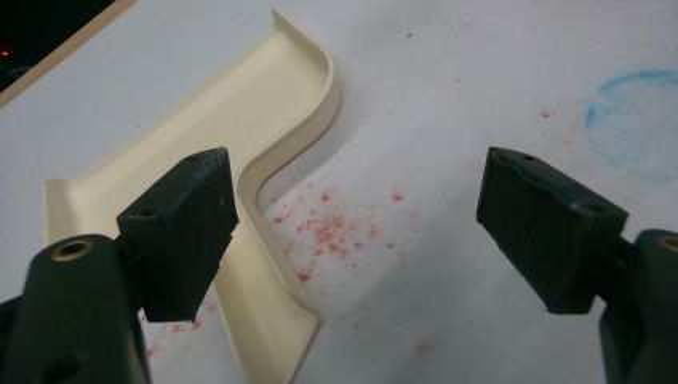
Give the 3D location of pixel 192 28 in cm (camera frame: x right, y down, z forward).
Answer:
(-11.4, -12.8, 26.9)

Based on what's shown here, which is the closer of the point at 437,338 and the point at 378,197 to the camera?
the point at 437,338

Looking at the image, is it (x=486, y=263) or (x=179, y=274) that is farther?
(x=486, y=263)

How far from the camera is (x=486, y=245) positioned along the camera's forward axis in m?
0.126

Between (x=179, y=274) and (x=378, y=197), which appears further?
(x=378, y=197)

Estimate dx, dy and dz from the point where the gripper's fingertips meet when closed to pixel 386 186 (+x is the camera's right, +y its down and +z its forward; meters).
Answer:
(0.016, 0.002, 0.043)

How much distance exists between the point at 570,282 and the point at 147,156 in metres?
0.221

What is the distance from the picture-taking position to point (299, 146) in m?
0.168

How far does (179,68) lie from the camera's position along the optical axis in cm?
24.8

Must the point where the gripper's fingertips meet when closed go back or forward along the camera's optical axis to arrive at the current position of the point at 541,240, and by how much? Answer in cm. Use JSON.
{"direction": "back", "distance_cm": 2.9}

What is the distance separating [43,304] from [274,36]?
0.657 feet

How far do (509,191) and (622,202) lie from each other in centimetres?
6.2

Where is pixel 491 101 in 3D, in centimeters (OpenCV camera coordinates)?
(6.7, -4.0, 15.3)

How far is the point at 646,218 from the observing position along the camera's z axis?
114 mm

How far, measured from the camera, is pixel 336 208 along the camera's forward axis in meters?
0.154

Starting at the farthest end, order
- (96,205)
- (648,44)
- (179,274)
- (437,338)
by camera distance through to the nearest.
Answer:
(96,205), (648,44), (437,338), (179,274)

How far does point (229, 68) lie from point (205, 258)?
0.554 ft

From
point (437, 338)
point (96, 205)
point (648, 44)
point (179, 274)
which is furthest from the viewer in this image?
point (96, 205)

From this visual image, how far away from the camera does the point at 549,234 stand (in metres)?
0.077

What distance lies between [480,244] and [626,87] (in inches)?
3.42

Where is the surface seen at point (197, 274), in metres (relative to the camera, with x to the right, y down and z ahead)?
(-0.035, 0.020, 0.085)

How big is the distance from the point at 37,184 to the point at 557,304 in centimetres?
30.6

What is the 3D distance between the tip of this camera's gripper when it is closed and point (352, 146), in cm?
6.1

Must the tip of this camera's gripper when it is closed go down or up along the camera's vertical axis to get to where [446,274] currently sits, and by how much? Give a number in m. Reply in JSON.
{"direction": "down", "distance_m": 0.035}

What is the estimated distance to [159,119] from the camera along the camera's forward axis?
224mm

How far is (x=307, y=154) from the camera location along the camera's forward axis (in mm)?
173

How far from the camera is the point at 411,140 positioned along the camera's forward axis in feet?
0.516
